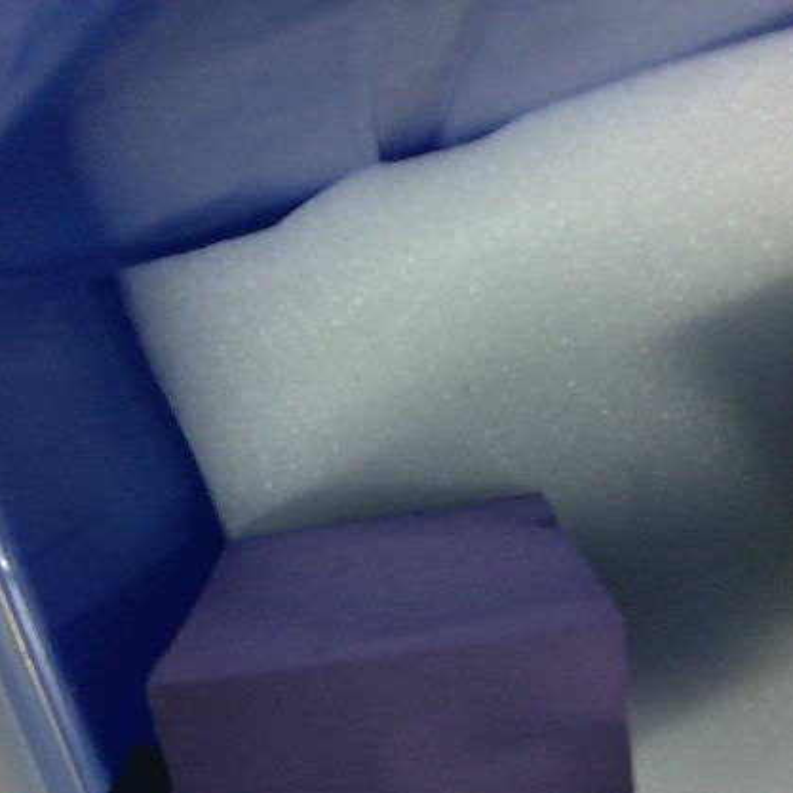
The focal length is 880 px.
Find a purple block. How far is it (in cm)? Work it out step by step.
Pixel: (390, 723)
Edges: (158, 731), (625, 704)
Apparent size = √((625 − 158)² + (731 − 704)²) = 468 px
Real size ≈ 6.4 cm
Depth = focal length × real size ÷ apparent size = 880 × 6.4 ÷ 468 = 12.0 cm
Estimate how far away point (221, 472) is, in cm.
17.2
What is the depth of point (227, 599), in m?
0.148
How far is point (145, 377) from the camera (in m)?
0.167
